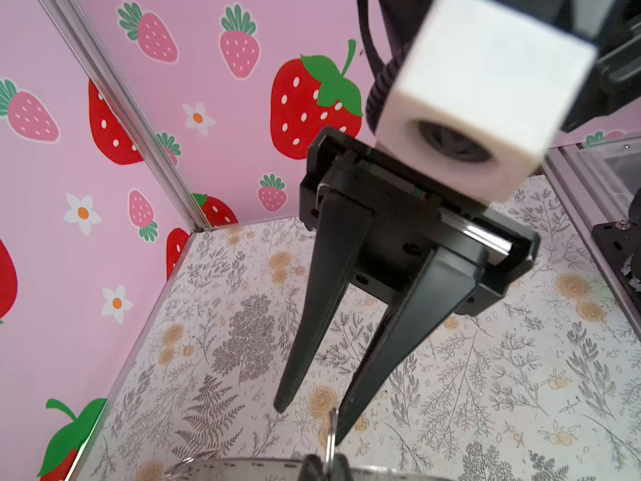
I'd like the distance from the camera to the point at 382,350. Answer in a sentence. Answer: Along the camera's viewing axis, the point at 382,350 is 4.8 in out.
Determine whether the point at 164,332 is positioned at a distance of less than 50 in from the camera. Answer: Yes
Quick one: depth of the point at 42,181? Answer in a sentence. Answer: The depth of the point at 42,181 is 20.1 in.
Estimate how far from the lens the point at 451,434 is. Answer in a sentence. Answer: In camera coordinates, the point at 451,434 has a depth of 13.7 in.
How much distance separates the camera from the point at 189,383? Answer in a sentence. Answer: The z-distance from the camera to the point at 189,383 is 19.3 in.
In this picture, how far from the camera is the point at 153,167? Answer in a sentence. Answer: The camera is separated from the point at 153,167 by 28.6 in.
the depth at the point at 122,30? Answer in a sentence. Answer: The point at 122,30 sits 23.6 in from the camera.
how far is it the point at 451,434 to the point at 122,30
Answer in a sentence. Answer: The real-world distance between the point at 451,434 and the point at 122,30 is approximately 29.2 in.
